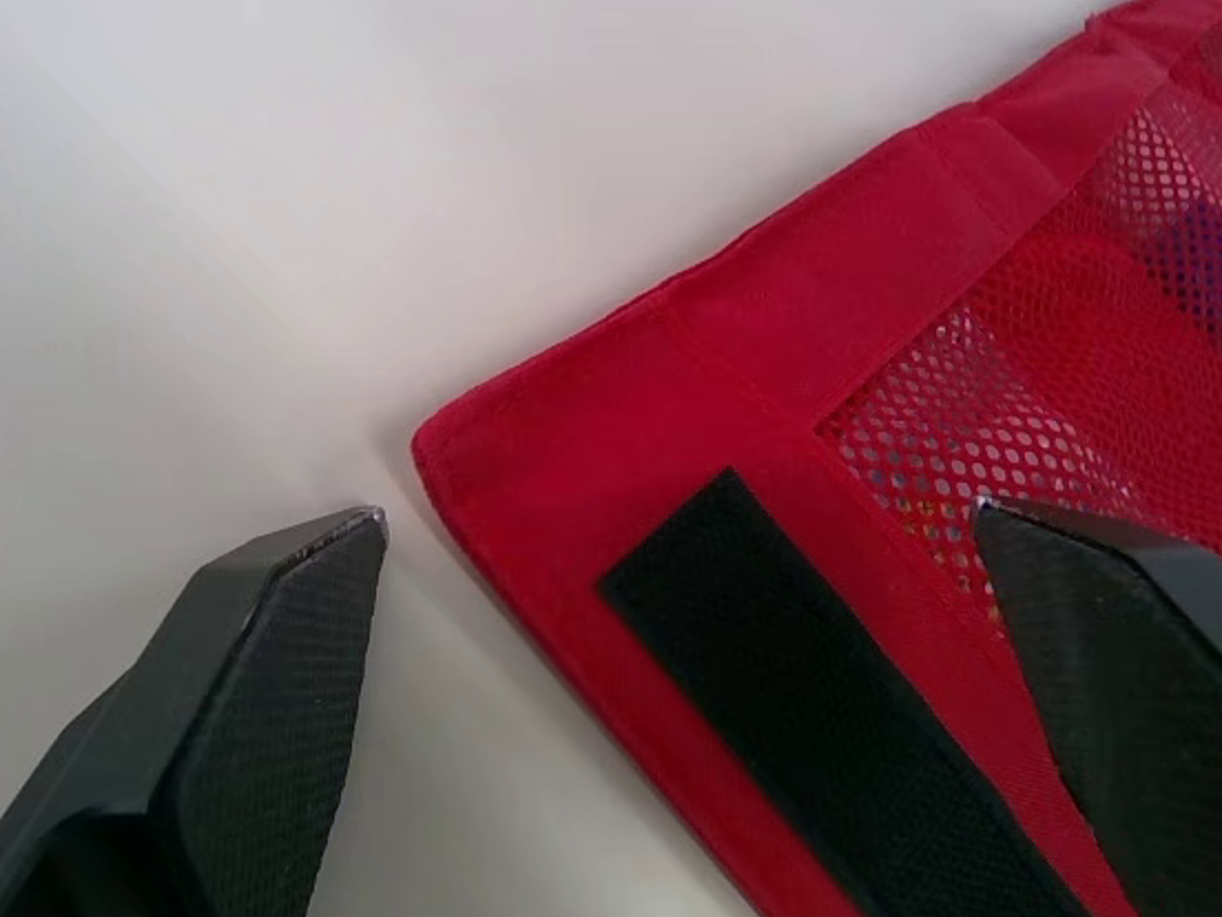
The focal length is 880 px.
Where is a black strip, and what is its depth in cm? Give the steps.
Location: (851, 756)
Opposite edges: (798, 829), (935, 717)
Size in the image = √((935 − 798)² + (829 − 717)²) = 177 px
True size ≈ 2.2 cm
Distance from the camera = focal length × true size / size in the image = 880 × 2.2 / 177 = 10.9 cm
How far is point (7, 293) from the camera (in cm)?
9.3
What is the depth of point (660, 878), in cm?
9.6
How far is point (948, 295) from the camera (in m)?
0.151
